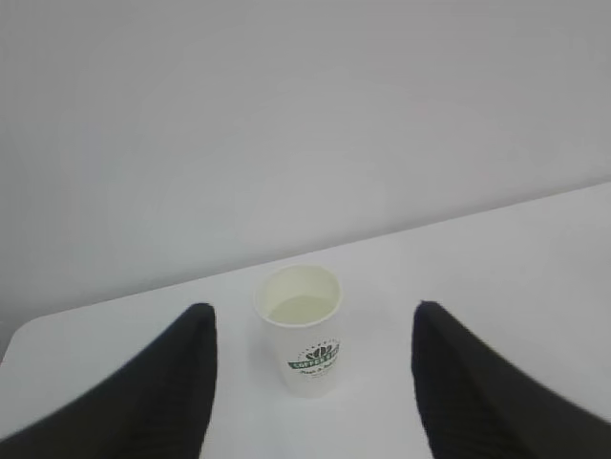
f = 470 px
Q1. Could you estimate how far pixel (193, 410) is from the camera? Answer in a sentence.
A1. It's roughly 96 mm from the lens.

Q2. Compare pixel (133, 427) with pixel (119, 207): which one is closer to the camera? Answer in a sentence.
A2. Pixel (133, 427) is closest.

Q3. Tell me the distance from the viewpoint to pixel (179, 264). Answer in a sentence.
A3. Pixel (179, 264) sits about 652 mm away.

